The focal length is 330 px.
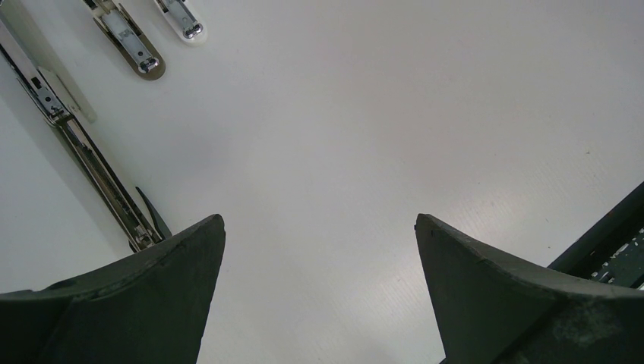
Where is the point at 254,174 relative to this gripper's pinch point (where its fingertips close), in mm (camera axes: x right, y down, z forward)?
(-65, -28, 166)

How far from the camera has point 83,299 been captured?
0.06 meters

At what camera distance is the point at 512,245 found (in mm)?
352

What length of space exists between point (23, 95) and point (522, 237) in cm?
50.6

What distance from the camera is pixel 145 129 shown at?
0.994 ft

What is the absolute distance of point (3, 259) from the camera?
28.0 centimetres

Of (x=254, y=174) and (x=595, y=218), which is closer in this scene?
(x=254, y=174)

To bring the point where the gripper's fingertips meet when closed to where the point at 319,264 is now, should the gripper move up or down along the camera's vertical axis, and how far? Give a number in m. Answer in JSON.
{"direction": "down", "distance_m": 0.060}

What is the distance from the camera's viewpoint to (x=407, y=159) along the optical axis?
0.34m

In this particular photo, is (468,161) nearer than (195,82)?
No

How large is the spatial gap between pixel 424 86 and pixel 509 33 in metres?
0.12

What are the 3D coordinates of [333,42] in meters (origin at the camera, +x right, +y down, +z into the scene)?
(0.009, -0.145, 0.334)

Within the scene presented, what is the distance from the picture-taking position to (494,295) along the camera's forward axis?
0.08m

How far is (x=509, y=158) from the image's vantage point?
1.170 ft

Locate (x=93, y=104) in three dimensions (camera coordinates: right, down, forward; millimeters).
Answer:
(-212, -74, 297)

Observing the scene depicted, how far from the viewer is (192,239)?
0.11 meters

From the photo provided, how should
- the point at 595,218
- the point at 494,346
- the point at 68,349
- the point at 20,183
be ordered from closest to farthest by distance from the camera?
the point at 68,349, the point at 494,346, the point at 20,183, the point at 595,218

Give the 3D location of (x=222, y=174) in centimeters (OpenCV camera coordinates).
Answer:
(-9.8, -1.0, 31.1)

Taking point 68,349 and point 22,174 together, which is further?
point 22,174

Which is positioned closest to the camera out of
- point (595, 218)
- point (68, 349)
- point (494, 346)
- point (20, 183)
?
point (68, 349)

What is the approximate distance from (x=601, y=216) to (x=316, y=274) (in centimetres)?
33.3

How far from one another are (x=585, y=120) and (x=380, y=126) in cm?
24.8

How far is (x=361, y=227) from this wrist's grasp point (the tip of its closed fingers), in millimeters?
184

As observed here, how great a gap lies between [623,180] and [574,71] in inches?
5.50

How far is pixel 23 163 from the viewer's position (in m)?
0.29

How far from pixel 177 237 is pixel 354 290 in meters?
0.24

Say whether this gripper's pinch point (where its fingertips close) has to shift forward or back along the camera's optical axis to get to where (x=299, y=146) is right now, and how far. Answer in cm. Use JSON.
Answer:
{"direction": "forward", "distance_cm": 17.4}
